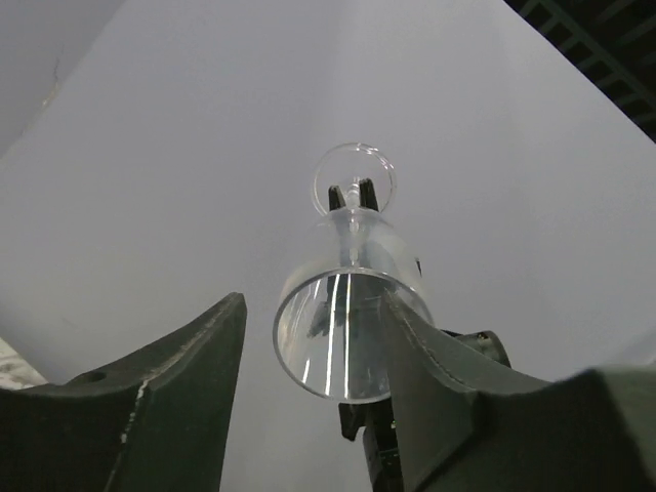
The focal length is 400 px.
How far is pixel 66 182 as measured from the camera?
684mm

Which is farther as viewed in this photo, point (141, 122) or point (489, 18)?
point (141, 122)

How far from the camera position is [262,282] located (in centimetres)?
67.2

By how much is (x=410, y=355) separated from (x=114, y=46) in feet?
2.486

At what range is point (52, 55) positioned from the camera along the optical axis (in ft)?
2.032

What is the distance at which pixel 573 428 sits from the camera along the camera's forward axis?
0.039 meters

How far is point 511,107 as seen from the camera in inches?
23.92

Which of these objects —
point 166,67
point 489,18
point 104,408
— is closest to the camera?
point 104,408

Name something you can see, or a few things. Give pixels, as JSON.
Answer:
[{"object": "bowl", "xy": [338, 338]}]

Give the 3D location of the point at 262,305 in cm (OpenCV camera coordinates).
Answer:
(-11.5, 9.2, 67.7)

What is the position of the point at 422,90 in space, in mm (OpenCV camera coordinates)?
(141, -247, 615)

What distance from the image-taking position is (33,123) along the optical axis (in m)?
0.676

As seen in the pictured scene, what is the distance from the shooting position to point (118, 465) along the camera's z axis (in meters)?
0.063

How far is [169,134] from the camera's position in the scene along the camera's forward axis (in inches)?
25.94

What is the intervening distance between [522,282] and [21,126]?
2.834 ft

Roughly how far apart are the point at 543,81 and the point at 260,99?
43.6 cm

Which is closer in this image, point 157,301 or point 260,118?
point 260,118

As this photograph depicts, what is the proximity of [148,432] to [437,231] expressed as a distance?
0.601 metres
